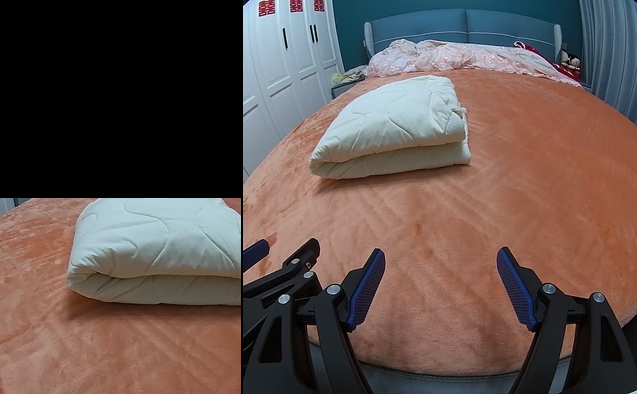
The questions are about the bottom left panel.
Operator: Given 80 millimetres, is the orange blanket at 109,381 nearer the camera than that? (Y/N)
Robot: N
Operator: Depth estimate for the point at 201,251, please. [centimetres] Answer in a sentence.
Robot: Relative to the camera, the point at 201,251 sits at a depth of 25.7 centimetres.
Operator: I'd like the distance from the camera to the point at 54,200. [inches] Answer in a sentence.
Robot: Looking through the camera, the point at 54,200 is about 32.4 inches away.
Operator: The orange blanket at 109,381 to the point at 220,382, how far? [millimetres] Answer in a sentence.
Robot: The distance from the orange blanket at 109,381 to the point at 220,382 is 105 millimetres.
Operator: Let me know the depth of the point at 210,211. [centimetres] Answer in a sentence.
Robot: The range from the camera to the point at 210,211 is 30.6 centimetres.
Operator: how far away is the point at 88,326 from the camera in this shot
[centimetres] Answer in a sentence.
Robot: From the viewpoint of this photo, the point at 88,326 is 24.1 centimetres away.
